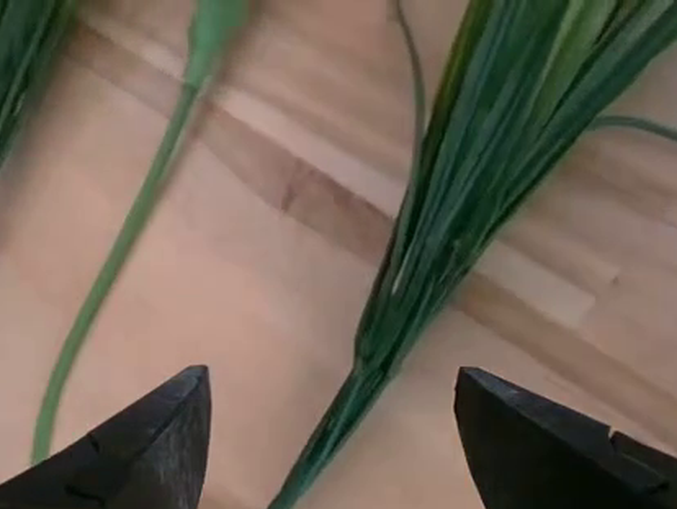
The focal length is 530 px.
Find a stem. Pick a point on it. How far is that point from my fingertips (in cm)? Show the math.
Where the fingertips would meet: pixel (342, 386), depth ≈ 10.9 cm
Stem: pixel (147, 195), depth ≈ 17.4 cm
Forward = object depth − fingertip depth = 17.4 − 10.9 = 6.5 cm
Right of the fingertips ≈ -5.8 cm
Down from the fingertips ≈ -5.2 cm
Straight-line distance = √(forward² + right² + down²) = √(6.5² + (-5.8)² + (-5.2)²) = 10.1 cm
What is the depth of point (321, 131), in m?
0.153
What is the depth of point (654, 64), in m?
0.122
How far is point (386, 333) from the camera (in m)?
0.127
